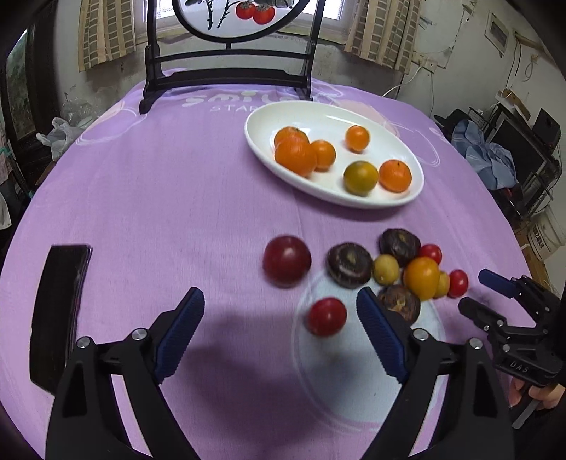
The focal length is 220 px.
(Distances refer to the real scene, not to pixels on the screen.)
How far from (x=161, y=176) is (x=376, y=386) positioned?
297 mm

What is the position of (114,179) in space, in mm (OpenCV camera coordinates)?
(-205, -66, 207)

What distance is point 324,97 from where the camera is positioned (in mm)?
423

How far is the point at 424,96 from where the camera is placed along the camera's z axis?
0.878 m

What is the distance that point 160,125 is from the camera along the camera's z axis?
0.285 meters

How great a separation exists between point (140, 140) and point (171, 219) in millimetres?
176

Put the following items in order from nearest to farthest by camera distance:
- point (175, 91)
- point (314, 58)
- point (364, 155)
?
point (364, 155) → point (175, 91) → point (314, 58)

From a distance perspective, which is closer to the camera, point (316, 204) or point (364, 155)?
point (316, 204)

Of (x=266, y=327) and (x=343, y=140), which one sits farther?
(x=343, y=140)

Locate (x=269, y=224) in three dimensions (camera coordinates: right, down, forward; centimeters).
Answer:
(-1.0, -0.8, 20.2)

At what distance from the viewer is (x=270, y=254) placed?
0.153 meters

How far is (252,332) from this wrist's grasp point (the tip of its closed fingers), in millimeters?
44

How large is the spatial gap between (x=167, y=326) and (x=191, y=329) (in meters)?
0.020

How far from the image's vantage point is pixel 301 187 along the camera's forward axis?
7.93 inches

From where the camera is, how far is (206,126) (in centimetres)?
28.7

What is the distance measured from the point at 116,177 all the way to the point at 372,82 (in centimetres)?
120.1

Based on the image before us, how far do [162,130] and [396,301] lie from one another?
1.221 ft

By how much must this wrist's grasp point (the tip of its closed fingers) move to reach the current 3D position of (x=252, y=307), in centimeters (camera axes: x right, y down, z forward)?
(-2.0, 2.1, 2.6)

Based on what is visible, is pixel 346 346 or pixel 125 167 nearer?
pixel 346 346

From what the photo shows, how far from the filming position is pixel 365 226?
0.218m

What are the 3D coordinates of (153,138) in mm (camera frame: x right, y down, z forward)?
(-186, -139, 260)

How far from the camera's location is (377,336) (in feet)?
0.277

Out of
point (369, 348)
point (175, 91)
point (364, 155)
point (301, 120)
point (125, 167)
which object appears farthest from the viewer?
point (175, 91)

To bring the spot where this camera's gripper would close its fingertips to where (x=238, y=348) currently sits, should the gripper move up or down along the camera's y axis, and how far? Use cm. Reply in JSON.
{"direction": "down", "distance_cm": 4.7}

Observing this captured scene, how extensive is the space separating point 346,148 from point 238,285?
25.4cm

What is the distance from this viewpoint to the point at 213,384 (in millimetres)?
118

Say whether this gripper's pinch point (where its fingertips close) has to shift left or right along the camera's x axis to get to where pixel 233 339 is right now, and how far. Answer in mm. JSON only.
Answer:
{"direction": "left", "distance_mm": 33}
